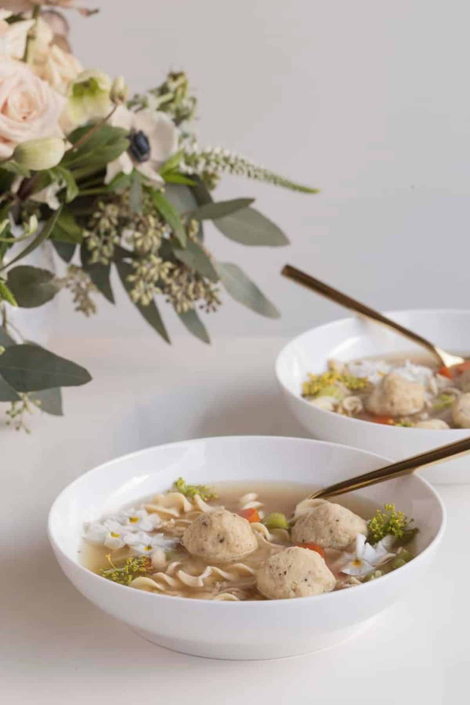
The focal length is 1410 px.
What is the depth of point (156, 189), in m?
0.99
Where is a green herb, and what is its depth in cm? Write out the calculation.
Location: (330, 382)
Edges: (302, 386), (366, 380)
Apparent size = sqrt((366 - 302)^2 + (386 - 380)^2) = 64 px
Physical size ≈ 4.5 cm
Depth = focal length * physical size / apparent size = 1410 * 4.5 / 64 = 99.1 cm
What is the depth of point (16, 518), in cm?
83.7
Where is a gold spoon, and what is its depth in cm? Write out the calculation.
Location: (368, 313)
Edges: (284, 267), (460, 363)
Apparent size = sqrt((460 - 284)^2 + (363 - 267)^2) = 200 px
Physical size ≈ 14.8 cm
Depth = focal length * physical size / apparent size = 1410 * 14.8 / 200 = 104.3 cm
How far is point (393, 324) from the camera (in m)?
1.05
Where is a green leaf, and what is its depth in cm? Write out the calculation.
Location: (143, 311)
Edges: (117, 263), (169, 342)
Apparent size = sqrt((169 - 117)^2 + (342 - 263)^2) = 95 px
Physical size ≈ 6.9 cm
Depth = focal length * physical size / apparent size = 1410 * 6.9 / 95 = 102.4 cm
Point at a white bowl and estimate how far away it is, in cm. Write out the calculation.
Location: (240, 616)
Edges: (51, 540), (434, 551)
Apparent size = sqrt((434 - 51)^2 + (551 - 540)^2) = 383 px
Physical size ≈ 19.5 cm
Depth = focal length * physical size / apparent size = 1410 * 19.5 / 383 = 71.8 cm
